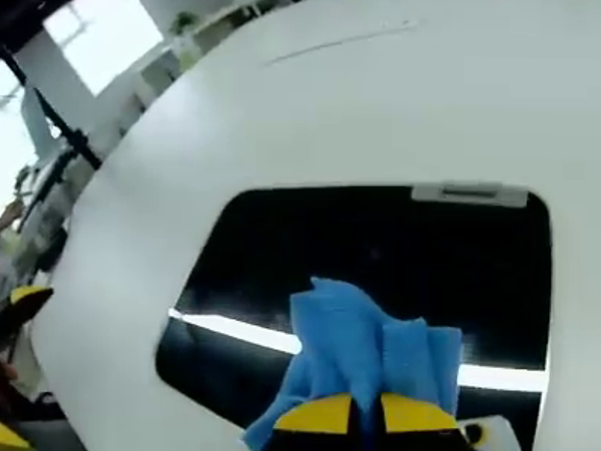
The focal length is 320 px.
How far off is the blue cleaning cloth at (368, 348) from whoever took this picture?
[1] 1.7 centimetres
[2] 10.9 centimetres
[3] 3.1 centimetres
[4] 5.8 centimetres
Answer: 2
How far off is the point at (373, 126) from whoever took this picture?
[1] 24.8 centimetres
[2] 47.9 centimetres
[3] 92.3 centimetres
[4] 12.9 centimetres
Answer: 1
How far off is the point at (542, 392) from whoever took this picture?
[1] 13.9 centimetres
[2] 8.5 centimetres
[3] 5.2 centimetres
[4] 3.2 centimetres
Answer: 2
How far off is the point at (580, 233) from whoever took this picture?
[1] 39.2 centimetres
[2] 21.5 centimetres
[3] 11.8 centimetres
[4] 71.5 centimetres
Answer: 3
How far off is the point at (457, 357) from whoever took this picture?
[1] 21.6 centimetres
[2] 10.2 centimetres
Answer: 2
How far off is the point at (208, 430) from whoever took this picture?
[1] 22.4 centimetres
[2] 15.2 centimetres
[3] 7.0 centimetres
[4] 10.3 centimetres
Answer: 2
